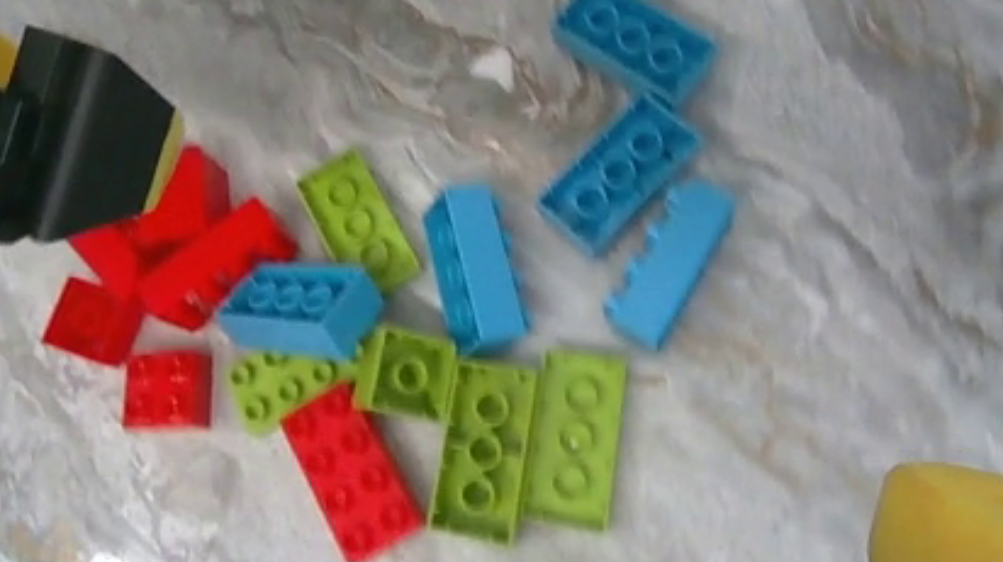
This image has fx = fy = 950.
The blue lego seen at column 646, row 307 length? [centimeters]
6.5cm.

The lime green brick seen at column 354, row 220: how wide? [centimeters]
3.2cm.

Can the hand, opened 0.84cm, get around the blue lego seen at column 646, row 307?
No.

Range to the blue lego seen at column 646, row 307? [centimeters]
34.7cm.

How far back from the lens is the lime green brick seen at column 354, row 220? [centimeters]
41.2cm.

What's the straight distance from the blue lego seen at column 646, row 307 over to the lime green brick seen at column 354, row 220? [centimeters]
13.1cm.

